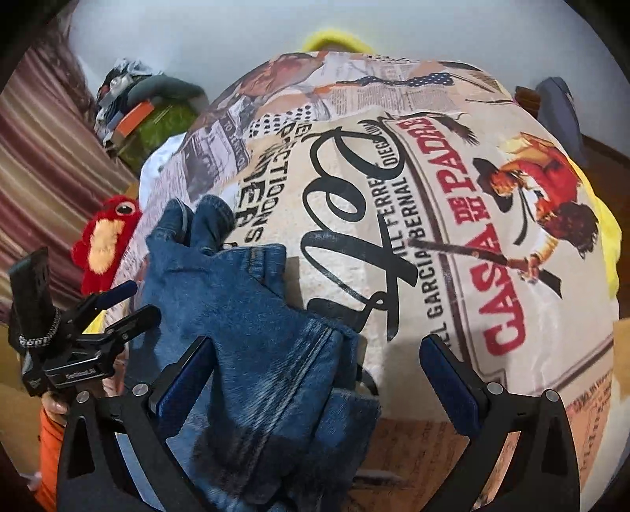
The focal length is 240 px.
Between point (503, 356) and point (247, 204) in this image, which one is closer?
point (503, 356)

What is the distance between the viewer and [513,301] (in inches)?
5.41

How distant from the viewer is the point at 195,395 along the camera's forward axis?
8.2cm

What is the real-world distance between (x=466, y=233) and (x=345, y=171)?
0.373ft

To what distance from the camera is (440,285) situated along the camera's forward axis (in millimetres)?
158

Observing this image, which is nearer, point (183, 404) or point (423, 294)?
point (183, 404)

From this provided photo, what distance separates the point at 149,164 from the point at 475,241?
0.94m

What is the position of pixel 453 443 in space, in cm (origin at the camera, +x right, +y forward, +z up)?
(9.5, 11.5, -12.5)

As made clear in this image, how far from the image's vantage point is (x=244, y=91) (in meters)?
0.41

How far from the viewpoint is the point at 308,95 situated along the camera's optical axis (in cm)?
32.8

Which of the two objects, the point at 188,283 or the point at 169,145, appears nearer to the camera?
the point at 188,283

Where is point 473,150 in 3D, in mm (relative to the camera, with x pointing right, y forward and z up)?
(158, 188, 117)

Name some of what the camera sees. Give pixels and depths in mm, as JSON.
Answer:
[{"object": "jeans", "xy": [252, 339], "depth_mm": 123}]

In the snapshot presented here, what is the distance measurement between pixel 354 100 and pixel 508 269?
31.0 centimetres

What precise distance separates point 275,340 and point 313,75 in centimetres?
44.0

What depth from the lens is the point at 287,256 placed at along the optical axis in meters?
0.19

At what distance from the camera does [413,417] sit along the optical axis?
0.13 m

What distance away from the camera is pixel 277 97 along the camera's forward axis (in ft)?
1.15
